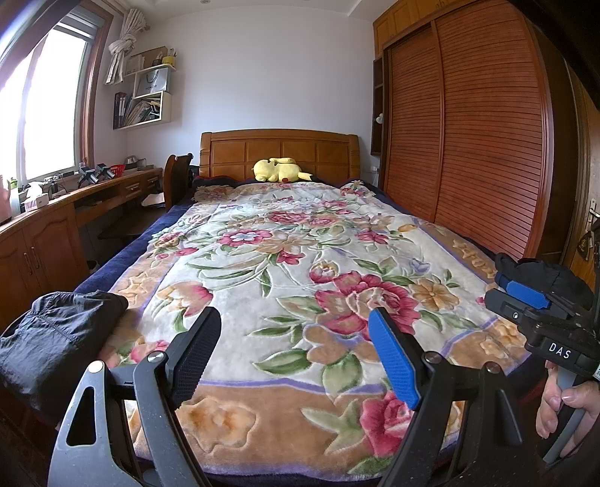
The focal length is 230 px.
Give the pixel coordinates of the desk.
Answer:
[45, 232]

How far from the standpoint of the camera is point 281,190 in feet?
5.515

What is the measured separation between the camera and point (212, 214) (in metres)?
1.194

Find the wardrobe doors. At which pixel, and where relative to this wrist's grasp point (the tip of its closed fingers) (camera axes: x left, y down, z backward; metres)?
(469, 142), offset (-0.877, -0.583, -0.682)

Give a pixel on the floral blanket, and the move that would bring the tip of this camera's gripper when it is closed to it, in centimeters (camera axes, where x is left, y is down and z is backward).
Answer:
(300, 270), offset (-2.0, 1.8, -55.3)

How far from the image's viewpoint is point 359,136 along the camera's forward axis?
79.07 inches

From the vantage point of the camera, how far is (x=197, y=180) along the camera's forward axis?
1676 millimetres

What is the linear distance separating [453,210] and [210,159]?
74.83 inches

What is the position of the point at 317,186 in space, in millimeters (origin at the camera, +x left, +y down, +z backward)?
(-178, -498, -1700)

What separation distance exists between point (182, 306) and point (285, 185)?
1399 mm

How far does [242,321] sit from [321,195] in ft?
4.306

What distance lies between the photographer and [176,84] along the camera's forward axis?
1.567 m

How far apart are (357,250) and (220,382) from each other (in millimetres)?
641

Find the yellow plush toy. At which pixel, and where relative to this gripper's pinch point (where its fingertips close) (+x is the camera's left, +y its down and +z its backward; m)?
(278, 171), offset (0.127, -0.688, -1.646)

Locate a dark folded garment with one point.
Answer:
(56,333)

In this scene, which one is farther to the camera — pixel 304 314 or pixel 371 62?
pixel 371 62

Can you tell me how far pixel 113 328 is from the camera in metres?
0.385

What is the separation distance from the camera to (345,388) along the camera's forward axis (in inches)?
12.31

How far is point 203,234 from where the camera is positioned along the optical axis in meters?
0.931

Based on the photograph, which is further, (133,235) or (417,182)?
(417,182)

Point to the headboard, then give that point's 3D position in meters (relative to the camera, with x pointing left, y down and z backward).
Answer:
(278,148), at (0.140, -0.921, -1.907)

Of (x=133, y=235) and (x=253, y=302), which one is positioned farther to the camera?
(x=133, y=235)

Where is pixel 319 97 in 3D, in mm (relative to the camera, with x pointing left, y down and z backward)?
(-243, -1465, -1822)
